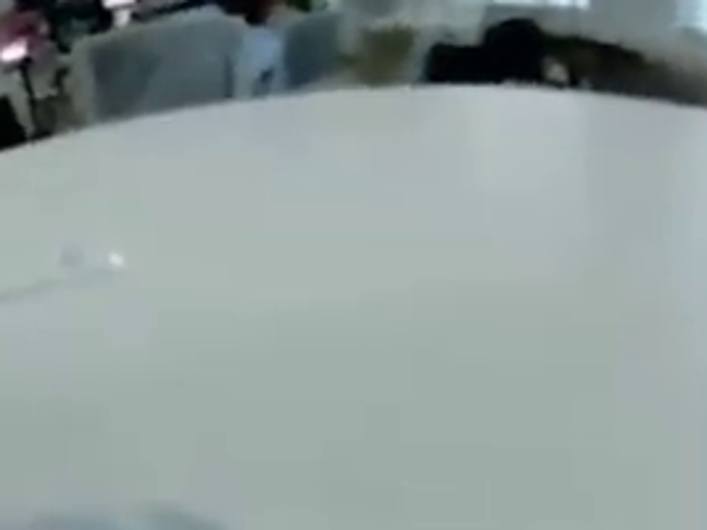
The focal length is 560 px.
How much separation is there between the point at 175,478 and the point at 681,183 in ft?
1.912

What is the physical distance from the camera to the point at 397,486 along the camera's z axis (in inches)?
7.64

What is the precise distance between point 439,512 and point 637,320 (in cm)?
18.6

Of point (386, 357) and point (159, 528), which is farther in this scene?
point (386, 357)

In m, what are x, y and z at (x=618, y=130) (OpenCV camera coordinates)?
(0.382, -0.206, 0.723)

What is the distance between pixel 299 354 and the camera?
10.53 inches

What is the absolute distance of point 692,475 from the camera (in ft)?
0.640

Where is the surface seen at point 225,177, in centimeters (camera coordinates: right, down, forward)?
(-11.7, -8.5, 51.9)

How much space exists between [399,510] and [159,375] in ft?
0.445

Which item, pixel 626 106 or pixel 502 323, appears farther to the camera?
pixel 626 106

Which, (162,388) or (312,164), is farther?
(312,164)

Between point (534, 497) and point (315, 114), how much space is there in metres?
0.644

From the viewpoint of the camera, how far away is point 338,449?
0.211 m

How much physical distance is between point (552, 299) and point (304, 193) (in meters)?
0.231

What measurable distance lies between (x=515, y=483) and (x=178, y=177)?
17.42 inches

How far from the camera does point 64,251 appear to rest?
39.4cm

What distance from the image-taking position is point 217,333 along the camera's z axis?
284 millimetres

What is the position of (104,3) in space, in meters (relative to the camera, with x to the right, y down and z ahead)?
(-2.261, -2.767, 4.806)

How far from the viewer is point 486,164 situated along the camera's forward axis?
0.532m

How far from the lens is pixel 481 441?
215 mm

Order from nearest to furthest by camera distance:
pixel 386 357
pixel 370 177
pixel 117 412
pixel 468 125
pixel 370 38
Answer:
pixel 117 412 → pixel 386 357 → pixel 370 177 → pixel 468 125 → pixel 370 38

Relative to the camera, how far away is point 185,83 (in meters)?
1.428

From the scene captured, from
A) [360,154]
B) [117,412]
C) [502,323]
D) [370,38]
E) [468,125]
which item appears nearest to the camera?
[117,412]
